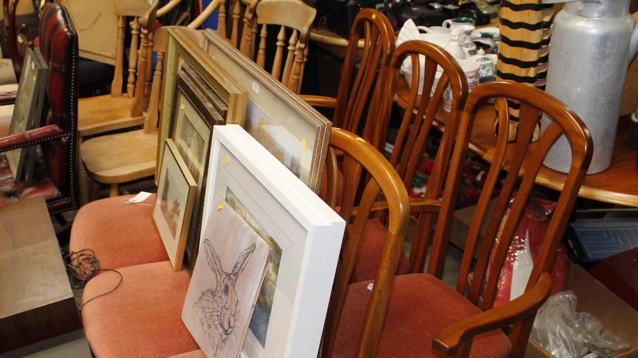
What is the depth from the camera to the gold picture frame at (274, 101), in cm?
136.1
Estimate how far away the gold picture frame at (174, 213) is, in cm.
178.6
